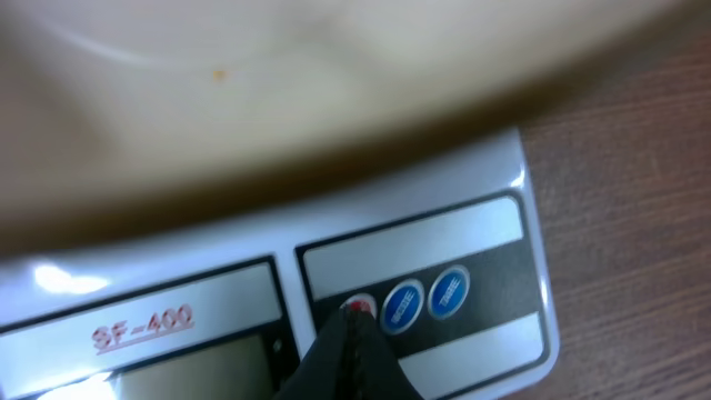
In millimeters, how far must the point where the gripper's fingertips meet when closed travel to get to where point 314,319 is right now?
10

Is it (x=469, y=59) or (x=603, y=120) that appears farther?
(x=603, y=120)

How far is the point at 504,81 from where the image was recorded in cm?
12.7

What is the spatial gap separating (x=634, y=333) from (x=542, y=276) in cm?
6.0

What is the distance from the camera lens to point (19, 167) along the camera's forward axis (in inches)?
3.16

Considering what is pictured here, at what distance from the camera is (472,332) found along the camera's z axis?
105mm

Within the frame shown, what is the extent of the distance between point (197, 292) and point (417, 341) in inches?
2.39

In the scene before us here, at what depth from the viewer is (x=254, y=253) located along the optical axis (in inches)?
3.62

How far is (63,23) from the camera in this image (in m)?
0.08

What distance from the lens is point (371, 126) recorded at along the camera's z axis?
0.10 meters

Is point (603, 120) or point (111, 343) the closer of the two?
point (111, 343)

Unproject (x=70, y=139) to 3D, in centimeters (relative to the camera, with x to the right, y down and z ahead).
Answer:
(-6.5, -1.4, 8.1)

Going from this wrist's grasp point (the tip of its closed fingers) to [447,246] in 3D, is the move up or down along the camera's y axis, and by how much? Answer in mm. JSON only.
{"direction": "up", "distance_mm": 21}

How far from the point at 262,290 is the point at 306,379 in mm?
37

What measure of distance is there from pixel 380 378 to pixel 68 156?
3.28 inches

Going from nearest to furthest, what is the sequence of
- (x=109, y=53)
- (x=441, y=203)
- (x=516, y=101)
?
(x=109, y=53), (x=441, y=203), (x=516, y=101)

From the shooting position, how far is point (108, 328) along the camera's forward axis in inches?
3.36

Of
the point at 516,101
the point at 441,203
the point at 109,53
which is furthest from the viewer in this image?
the point at 516,101

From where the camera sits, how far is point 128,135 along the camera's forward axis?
3.30 inches

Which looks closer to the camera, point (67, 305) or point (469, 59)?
point (67, 305)

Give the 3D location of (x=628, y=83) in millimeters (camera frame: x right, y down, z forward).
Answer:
(110, -47, 144)

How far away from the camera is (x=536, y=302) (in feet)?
0.36

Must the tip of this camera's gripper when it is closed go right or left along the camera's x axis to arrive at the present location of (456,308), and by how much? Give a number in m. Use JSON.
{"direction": "right", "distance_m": 0.030}

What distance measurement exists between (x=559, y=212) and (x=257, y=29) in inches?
4.68

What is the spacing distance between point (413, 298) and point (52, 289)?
0.09 metres

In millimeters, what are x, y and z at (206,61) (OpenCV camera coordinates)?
(-36, -33, 85)

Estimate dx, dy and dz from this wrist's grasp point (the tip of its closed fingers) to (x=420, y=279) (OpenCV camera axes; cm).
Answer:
(1.9, -1.2, 0.6)
